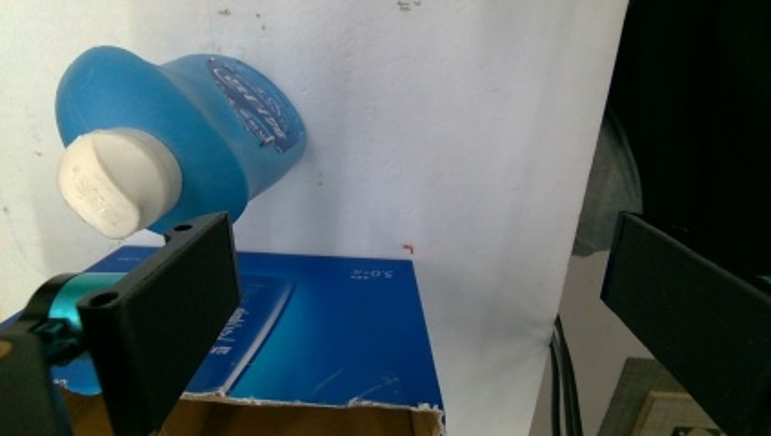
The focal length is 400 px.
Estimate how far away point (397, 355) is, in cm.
22.4
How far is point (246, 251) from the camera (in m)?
0.335
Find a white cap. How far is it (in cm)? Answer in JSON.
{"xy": [119, 168], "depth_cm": 11.5}
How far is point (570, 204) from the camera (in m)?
0.334
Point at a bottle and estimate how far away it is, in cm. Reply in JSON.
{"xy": [182, 131], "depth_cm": 14.1}
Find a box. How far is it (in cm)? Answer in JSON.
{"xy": [317, 367], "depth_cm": 21.0}
